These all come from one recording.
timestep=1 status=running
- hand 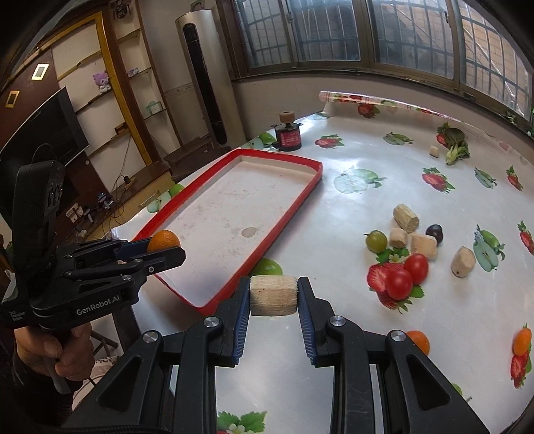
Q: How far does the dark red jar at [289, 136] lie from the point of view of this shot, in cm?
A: 42.8 cm
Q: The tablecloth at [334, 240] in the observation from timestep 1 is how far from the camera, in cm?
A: 25.8 cm
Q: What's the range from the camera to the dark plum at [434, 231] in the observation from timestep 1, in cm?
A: 20.7 cm
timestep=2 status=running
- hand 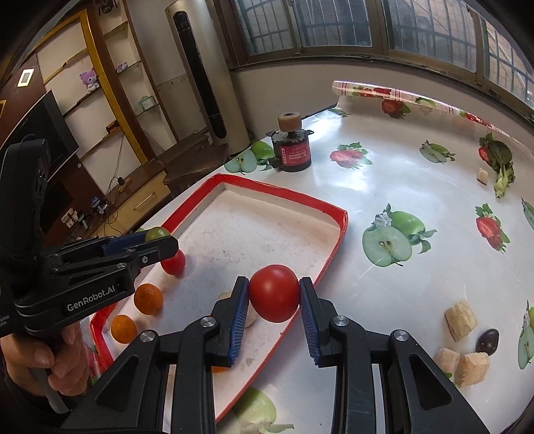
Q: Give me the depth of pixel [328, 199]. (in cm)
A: 26.5 cm
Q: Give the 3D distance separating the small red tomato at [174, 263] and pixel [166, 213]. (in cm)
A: 10.9 cm
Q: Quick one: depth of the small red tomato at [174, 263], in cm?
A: 21.6 cm
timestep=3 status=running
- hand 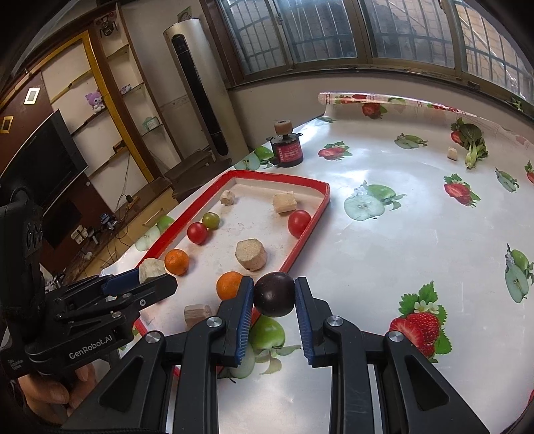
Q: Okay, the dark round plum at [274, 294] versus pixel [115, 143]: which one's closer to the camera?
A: The dark round plum at [274, 294]
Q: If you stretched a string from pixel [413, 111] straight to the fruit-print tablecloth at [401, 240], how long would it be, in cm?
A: 42.9 cm
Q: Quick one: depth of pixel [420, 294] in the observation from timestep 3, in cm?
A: 16.5 cm
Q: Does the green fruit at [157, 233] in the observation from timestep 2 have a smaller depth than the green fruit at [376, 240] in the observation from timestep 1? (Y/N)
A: Y
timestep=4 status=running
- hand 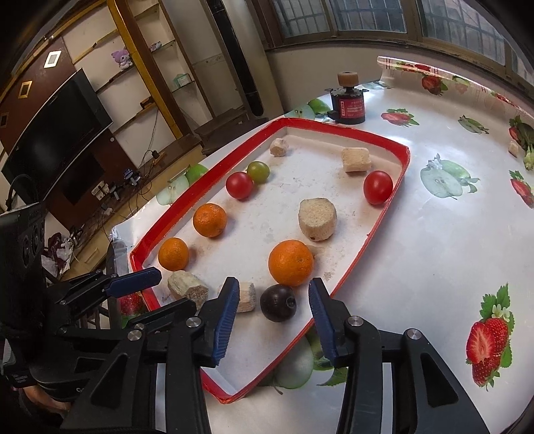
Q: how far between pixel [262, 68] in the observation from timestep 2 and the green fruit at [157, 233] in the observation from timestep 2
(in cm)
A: 178.7 cm
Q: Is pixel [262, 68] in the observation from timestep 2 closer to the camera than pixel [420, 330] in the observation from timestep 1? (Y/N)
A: N
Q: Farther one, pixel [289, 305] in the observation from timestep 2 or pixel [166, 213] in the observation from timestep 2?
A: Pixel [166, 213] in the observation from timestep 2
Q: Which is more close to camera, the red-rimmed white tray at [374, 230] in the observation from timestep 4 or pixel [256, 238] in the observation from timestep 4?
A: The red-rimmed white tray at [374, 230] in the observation from timestep 4
